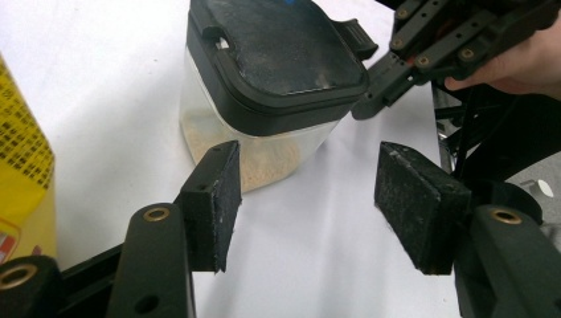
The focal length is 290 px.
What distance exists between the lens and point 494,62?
0.182 metres

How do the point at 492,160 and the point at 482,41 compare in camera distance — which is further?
the point at 492,160

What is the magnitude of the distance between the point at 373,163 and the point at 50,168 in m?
0.208

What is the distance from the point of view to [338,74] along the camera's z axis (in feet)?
0.448

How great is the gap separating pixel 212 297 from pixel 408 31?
0.625ft

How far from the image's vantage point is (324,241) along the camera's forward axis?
18.5cm

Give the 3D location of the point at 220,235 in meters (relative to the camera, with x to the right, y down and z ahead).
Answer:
(-0.017, 0.021, 0.079)

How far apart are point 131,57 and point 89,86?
0.039 metres

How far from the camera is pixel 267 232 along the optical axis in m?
0.175

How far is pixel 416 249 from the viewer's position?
78 mm

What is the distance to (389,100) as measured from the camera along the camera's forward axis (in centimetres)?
17.5

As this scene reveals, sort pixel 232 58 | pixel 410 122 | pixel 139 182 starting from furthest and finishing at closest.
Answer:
1. pixel 410 122
2. pixel 139 182
3. pixel 232 58

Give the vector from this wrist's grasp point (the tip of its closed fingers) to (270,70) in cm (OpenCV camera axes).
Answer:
(-1.4, -4.0, 1.2)

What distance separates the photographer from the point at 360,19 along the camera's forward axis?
34.5cm

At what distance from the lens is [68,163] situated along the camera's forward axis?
0.511ft

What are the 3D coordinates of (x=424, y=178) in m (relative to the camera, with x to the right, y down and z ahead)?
(0.038, 0.005, 0.076)

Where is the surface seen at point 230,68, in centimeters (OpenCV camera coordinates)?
(-2.0, -3.7, 11.8)

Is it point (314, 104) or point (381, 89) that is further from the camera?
point (381, 89)

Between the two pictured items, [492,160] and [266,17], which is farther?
[492,160]

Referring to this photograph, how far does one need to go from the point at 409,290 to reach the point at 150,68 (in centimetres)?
23.7

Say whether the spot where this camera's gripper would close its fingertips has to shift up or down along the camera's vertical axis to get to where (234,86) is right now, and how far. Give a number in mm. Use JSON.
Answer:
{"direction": "up", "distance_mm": 31}

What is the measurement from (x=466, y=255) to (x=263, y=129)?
87 mm

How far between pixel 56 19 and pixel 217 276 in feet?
0.685

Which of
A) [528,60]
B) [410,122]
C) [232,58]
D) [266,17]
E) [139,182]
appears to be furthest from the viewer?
[410,122]

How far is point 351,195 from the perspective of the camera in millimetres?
212

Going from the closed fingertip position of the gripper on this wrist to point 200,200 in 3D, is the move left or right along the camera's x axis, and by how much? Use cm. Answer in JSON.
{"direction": "left", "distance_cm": 3.0}

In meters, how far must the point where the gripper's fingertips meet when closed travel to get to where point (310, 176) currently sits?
0.097
